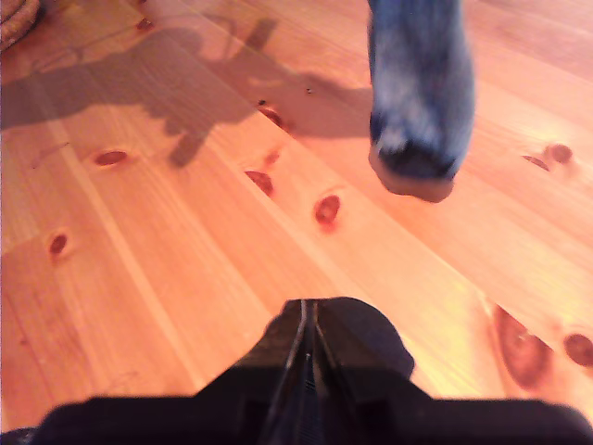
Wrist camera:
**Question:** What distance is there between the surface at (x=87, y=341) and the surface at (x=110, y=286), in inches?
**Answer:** 1.4

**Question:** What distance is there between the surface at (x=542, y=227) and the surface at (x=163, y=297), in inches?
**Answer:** 8.7

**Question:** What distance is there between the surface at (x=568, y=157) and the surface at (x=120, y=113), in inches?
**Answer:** 13.9

